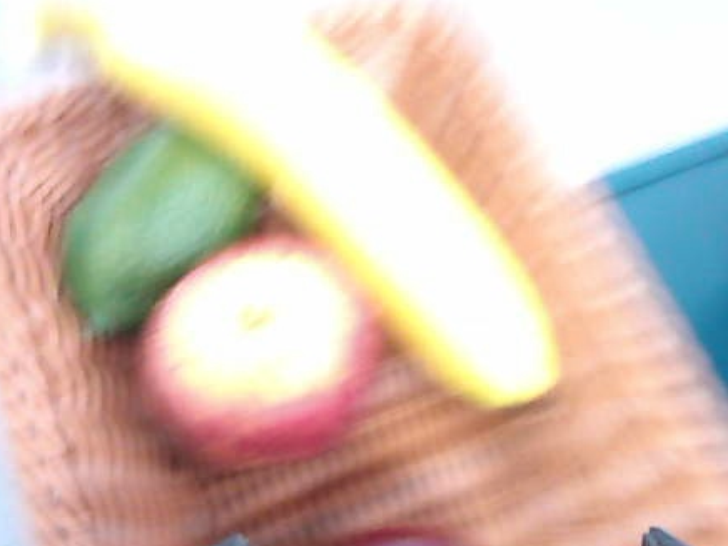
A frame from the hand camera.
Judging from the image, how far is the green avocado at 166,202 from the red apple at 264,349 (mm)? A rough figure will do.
Around 74 mm
